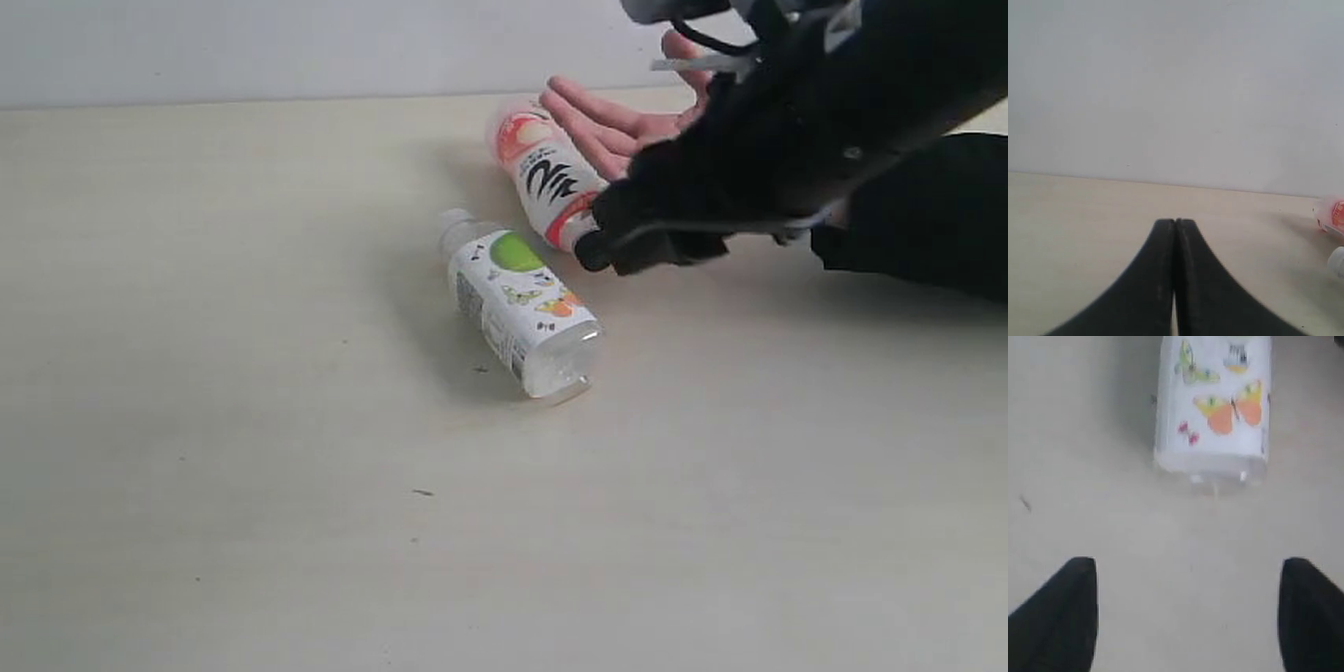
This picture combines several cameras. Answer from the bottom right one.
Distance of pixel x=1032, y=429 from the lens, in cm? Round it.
Maybe 33 centimetres.
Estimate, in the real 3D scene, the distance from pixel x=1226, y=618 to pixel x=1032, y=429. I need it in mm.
Close to 175 millimetres.
